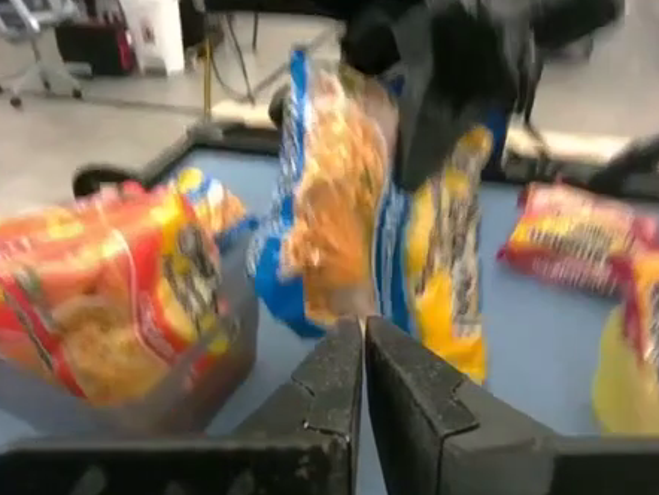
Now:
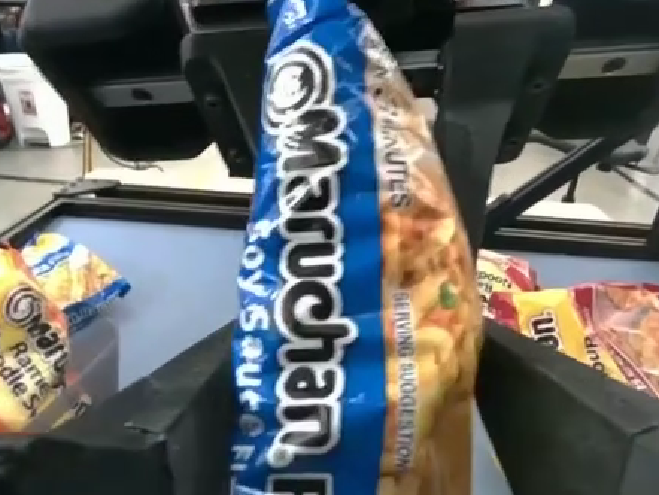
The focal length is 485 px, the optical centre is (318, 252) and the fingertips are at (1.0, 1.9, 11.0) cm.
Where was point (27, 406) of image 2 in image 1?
[193, 321]
